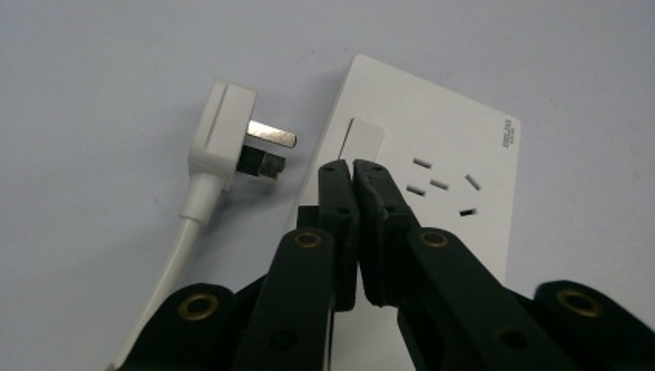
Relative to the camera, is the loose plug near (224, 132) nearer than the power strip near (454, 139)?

yes

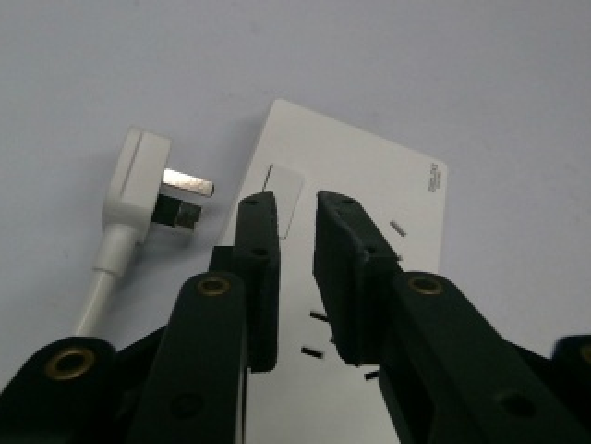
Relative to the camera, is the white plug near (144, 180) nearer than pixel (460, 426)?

no

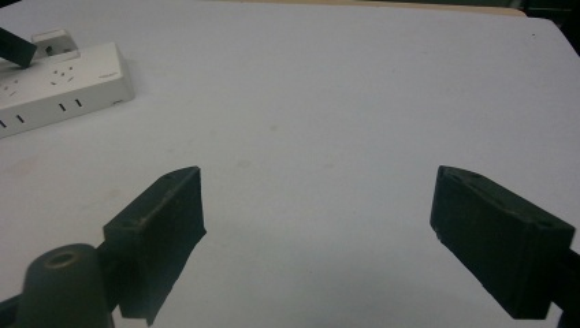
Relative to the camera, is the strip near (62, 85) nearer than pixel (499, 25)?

yes

